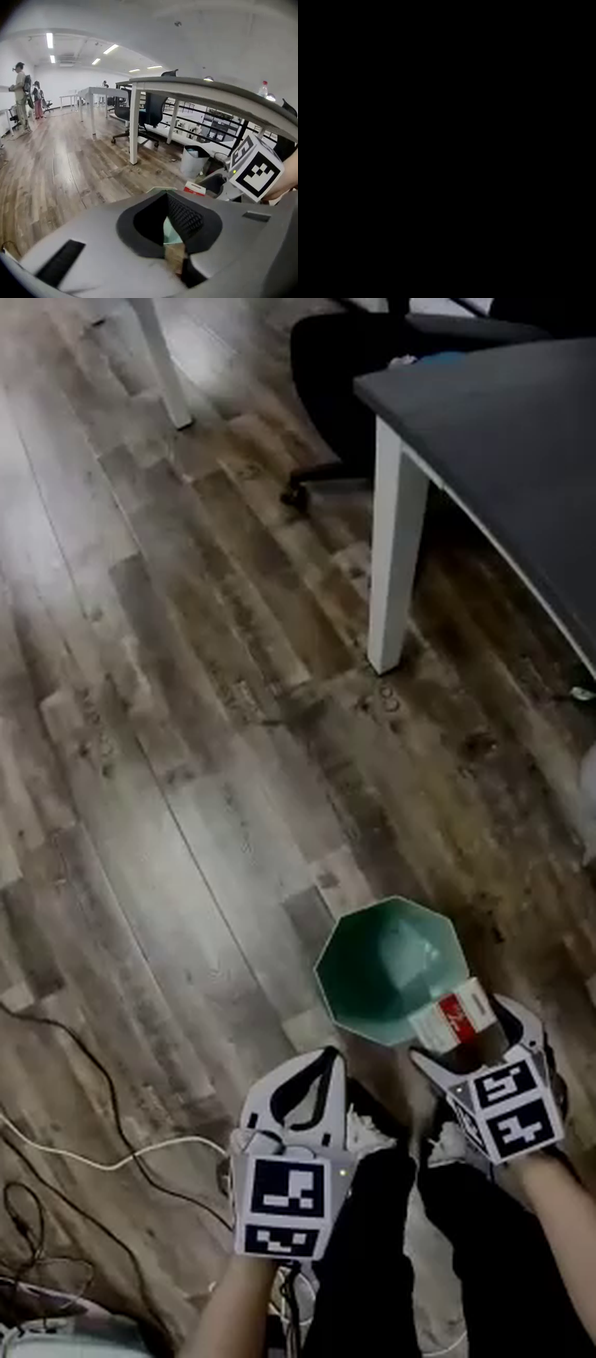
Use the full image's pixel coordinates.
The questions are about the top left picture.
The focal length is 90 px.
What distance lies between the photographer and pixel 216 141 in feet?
3.214

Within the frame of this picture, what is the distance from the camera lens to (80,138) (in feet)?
3.881

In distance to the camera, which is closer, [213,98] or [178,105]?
[213,98]

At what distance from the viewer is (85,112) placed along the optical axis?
9.205 ft

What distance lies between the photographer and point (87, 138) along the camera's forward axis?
1.205 metres

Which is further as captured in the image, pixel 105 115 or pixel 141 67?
pixel 141 67

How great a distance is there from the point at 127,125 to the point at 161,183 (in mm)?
1368

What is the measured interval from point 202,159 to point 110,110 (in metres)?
3.321

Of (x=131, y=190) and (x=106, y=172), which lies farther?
(x=106, y=172)

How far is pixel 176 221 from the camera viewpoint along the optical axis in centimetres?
7.6

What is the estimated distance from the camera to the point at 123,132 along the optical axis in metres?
1.491

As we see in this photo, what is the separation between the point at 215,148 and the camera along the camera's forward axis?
3.603ft

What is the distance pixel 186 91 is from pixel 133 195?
2.315 ft

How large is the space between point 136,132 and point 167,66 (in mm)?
3517

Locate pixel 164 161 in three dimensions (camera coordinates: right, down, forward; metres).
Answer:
(0.168, 0.138, 0.943)

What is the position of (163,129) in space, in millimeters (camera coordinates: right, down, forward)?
(272, -365, 1586)

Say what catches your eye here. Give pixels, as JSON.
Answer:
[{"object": "carton", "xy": [194, 188]}]

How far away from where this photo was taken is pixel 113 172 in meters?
0.749
